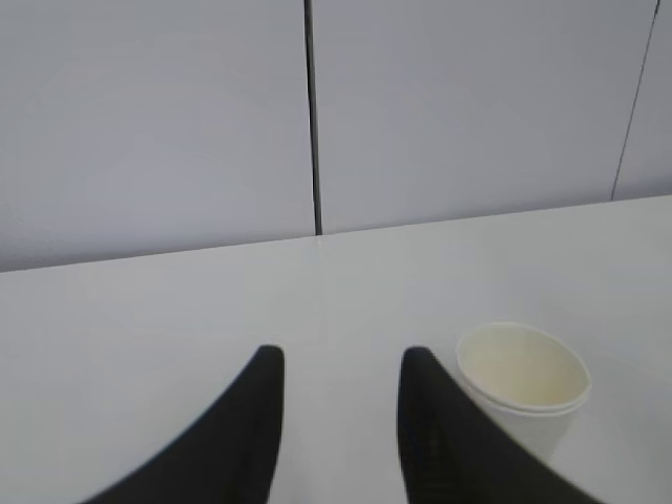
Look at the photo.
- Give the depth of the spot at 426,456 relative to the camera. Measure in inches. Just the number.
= 3.4
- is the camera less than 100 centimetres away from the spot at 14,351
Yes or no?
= Yes
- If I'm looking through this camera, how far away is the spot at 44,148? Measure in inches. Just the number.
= 19.1
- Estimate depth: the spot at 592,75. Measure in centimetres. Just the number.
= 58.8
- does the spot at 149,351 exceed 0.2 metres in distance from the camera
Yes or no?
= Yes
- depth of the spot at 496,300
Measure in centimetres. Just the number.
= 46.3
